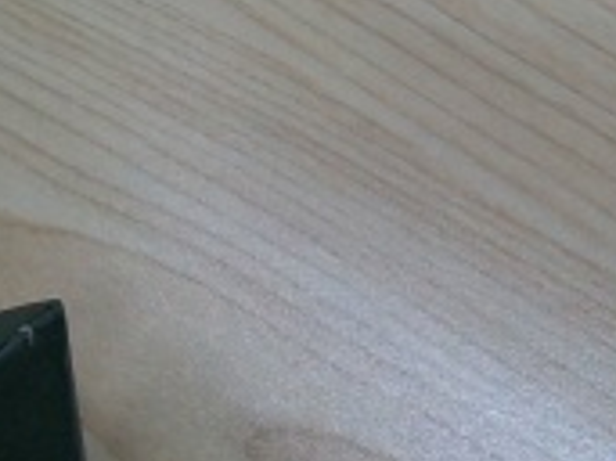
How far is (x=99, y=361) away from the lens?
10.5 centimetres

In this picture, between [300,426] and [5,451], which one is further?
[300,426]

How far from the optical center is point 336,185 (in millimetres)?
115

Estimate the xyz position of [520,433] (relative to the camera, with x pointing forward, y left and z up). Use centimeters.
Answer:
(9.4, -2.7, -2.5)

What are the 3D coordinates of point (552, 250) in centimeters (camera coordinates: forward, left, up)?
(10.7, -3.4, -0.3)

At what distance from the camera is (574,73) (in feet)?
0.399

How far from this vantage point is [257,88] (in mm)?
126

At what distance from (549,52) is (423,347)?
2.17 inches

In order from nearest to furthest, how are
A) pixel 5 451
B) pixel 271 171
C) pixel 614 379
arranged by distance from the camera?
pixel 5 451 → pixel 614 379 → pixel 271 171

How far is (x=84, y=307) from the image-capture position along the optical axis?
0.359ft

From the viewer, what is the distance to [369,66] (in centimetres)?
12.6

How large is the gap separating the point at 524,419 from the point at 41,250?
0.070m

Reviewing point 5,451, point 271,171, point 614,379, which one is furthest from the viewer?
point 271,171

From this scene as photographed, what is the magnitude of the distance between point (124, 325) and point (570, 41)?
82mm

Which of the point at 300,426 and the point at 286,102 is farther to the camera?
the point at 286,102

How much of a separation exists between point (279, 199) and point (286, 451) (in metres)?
0.037

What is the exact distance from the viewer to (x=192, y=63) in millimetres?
130

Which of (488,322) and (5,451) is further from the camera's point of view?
(488,322)

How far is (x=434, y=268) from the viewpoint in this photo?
107 millimetres

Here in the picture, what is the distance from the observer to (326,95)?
12.4 centimetres

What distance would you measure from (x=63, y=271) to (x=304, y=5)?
0.059 metres

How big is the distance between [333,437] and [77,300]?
0.040 metres

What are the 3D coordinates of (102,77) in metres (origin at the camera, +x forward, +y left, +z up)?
(0.130, 0.032, 0.024)
